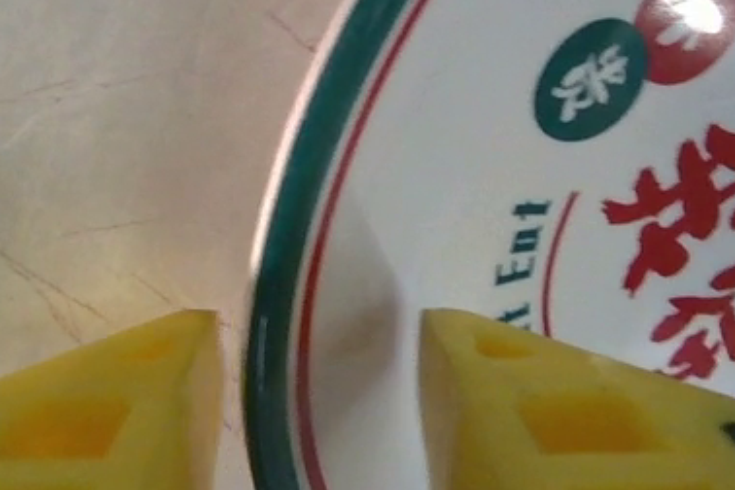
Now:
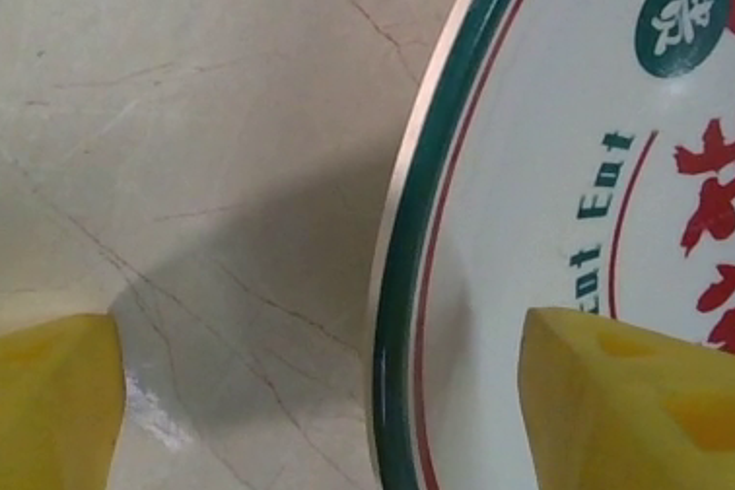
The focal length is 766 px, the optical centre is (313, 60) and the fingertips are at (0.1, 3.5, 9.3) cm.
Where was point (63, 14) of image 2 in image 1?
out of view
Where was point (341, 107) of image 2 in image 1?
[261, 122]
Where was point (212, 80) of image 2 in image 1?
[117, 96]
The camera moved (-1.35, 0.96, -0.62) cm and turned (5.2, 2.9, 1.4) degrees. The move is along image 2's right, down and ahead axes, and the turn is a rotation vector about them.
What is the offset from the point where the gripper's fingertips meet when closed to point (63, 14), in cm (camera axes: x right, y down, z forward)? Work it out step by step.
In image 1: out of view, so can't triangulate
Depth by eye ≈ 7.8 cm
Right of the camera = (x − centre x) × depth / focal length = (63 − 313) × 7.8 / 766 = -2.5 cm
Down from the camera = (y − centre y) × depth / focal length = (14 − 60) × 7.8 / 766 = -0.5 cm
From the fingertips = (right, down, depth) − fingertips = (-2.5, -0.5, 7.8) − (0.1, 3.5, 9.3) = (-2.6, -4.0, -1.5) cm
Would closing now pinch that exact spot? no
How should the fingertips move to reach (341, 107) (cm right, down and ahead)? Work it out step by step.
In image 1: (261, 122)
Lens distortion: small
Corrected for the turn = (261, 122) rotated by (-5.2, -2.9, -1.4) degrees = (223, 195)
Disparity in x = 223 − 341 = -118 px
Pixels from centre = 223 − 313 = -90 px
Depth = (focal length × move right − pixels from centre × move ahead) / disparity = (766 × (-1.35) − (-90) × (-0.62)) / (-118) = (-1034.1 − 55.8) / (-118) = -1089.9 / (-118) = 9.2 cm
Right of the camera = (x − centre x) × depth / focal length = (341 − 313) × 9.2 / 766 = 0.3 cm
Down from the camera = (y − centre y) × depth / focal length = (107 − 60) × 9.2 / 766 = 0.6 cm
From the fingertips = (right, down, depth) − fingertips = (0.3, 0.6, 9.2) − (0.1, 3.5, 9.3) = (0.2, -2.9, -0.1) cm
Would closing now pinch that exact spot? no
